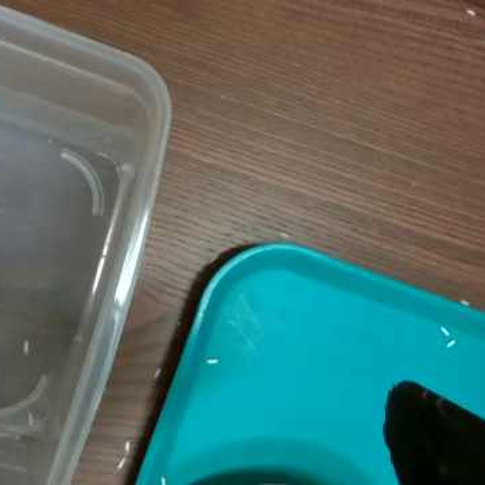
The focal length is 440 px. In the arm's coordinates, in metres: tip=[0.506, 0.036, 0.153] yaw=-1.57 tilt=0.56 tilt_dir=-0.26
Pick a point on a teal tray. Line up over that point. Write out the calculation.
Teal tray: pixel (314, 332)
Going straight down, the gripper lands at: (133, 326)
Error right in the image ~ 0.108 m
Error up in the image ~ -0.004 m
Image right, in the arm's axes = (cos(yaw), sin(yaw)) = (cos(-1.57), sin(-1.57)) = (0.001, -1.000)
Image up, in the arm's axes = (-sin(yaw), cos(yaw)) = (1.000, 0.001)
Move = error right * image right + error up * image up = 0.108 * (0.001, -1.000) + (-0.004) * (1.000, 0.001) = (-0.004, -0.108) m
New position = tip + move = (0.506, 0.036) + (-0.004, -0.108) = (0.502, -0.072) m
Length of the move = sqrt((-0.004)**2 + (-0.108)**2) = 0.108 m
Lined up already (within 0.02 m)? 0.108 >= 0.02, so no
